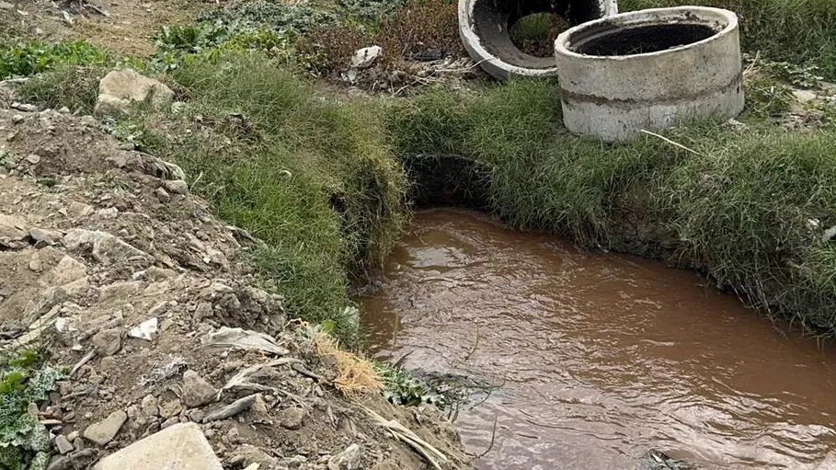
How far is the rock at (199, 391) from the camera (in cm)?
291.4
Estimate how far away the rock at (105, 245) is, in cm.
392.2
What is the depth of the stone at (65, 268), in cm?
367.6
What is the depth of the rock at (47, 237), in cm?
396.1
